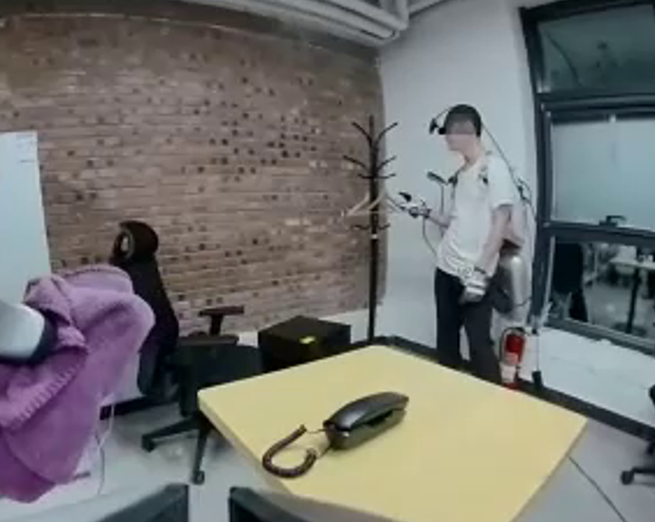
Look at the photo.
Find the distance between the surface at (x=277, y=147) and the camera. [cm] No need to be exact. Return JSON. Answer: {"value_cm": 223}
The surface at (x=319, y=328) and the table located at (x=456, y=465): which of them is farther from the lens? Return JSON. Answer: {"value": "surface at (x=319, y=328)"}
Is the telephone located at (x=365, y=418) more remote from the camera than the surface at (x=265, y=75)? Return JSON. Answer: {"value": false}
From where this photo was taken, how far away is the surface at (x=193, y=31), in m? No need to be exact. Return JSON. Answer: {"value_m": 1.79}
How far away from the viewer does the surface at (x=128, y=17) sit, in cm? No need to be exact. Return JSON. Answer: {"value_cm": 154}
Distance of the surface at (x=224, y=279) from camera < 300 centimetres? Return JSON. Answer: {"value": true}
